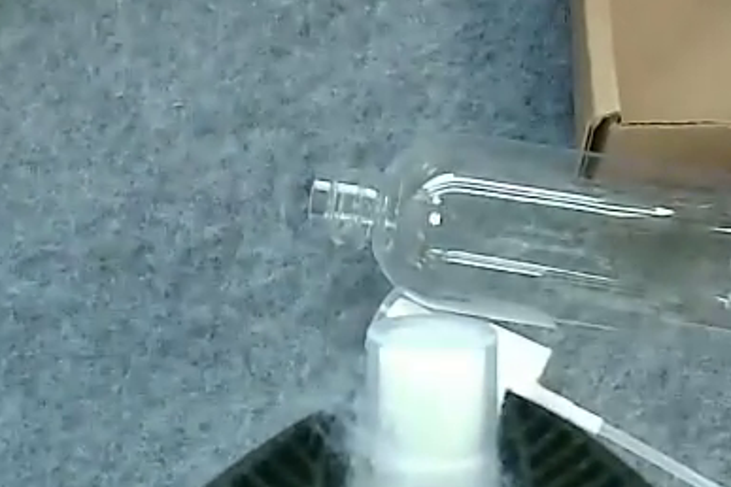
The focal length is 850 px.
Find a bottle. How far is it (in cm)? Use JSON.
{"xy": [482, 227], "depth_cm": 21.8}
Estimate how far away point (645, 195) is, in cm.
21.4
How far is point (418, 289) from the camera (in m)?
0.217
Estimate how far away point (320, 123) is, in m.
0.227
